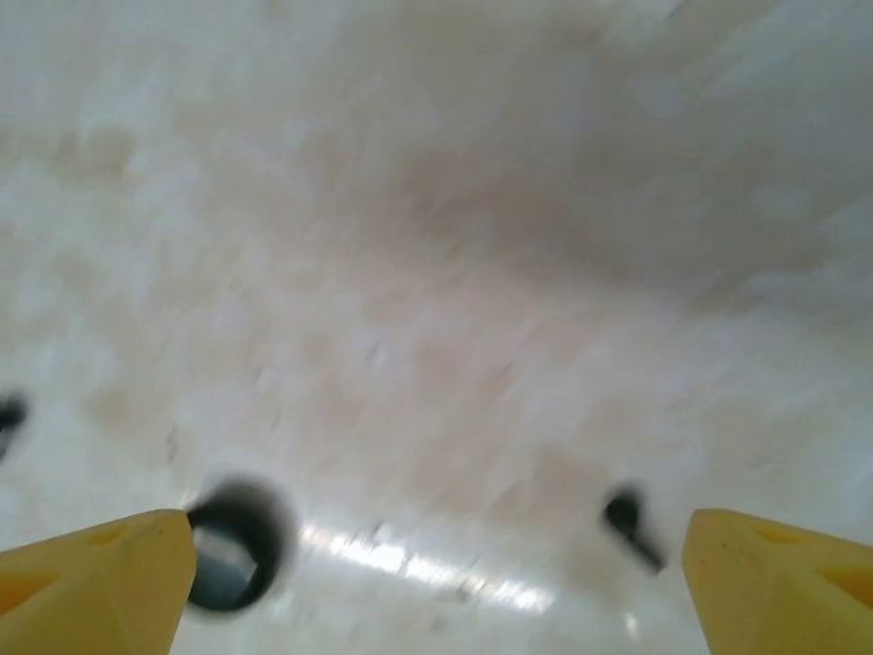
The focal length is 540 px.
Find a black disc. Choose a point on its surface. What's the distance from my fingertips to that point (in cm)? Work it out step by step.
Where the fingertips would meet: at (440, 536), depth: about 9.3 cm
Black disc: at (239, 543), depth: about 22.6 cm
Ahead = object depth - fingertip depth = 22.6 - 9.3 = 13.3 cm
Right of the fingertips: about -8.4 cm
Down from the fingertips: about 5.4 cm
Total distance = sqrt(ahead^2 + right^2 + down^2) = sqrt(13.3^2 + (-8.4)^2 + 5.4^2) = 16.6 cm
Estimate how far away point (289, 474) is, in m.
0.230
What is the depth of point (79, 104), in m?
0.243
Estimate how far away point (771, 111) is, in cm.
19.7
